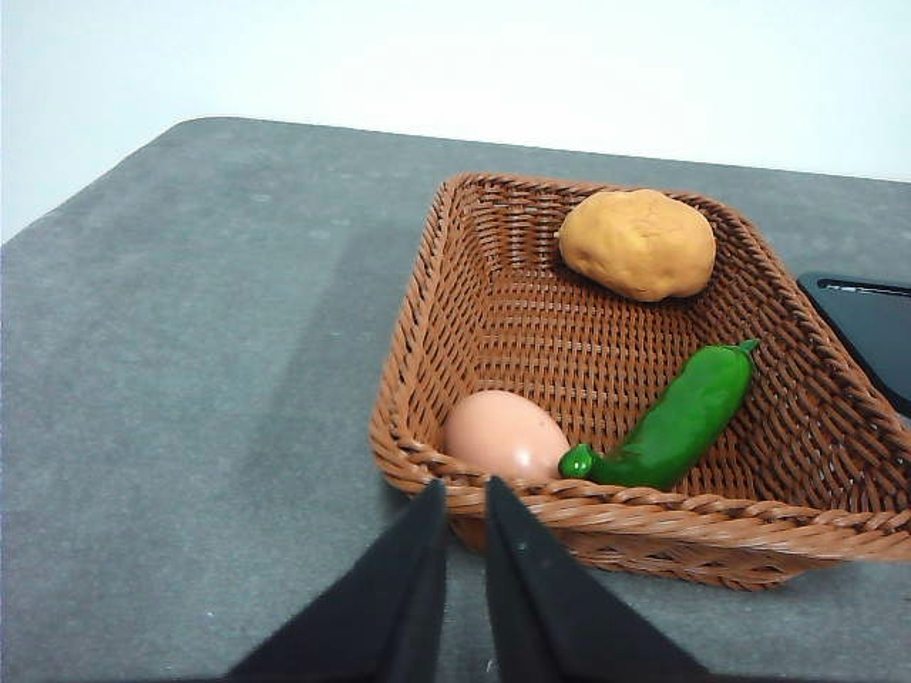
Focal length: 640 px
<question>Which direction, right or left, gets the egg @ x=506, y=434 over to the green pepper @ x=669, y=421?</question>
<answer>right</answer>
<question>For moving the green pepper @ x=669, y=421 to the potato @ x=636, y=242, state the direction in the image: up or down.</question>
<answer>up</answer>
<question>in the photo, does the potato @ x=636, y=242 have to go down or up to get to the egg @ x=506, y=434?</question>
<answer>down</answer>
